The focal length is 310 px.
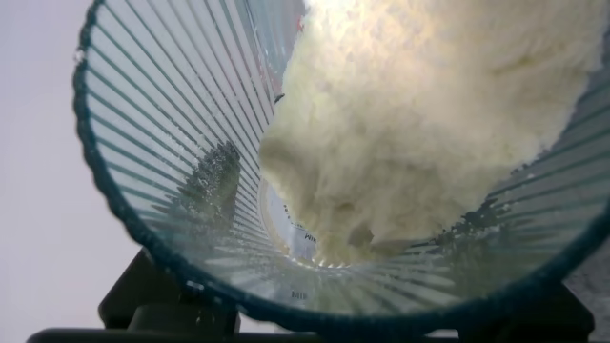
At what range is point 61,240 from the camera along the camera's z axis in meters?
0.342

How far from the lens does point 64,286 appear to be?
0.340 metres

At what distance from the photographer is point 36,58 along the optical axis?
1.171 feet

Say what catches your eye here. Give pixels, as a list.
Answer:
- cup (324, 163)
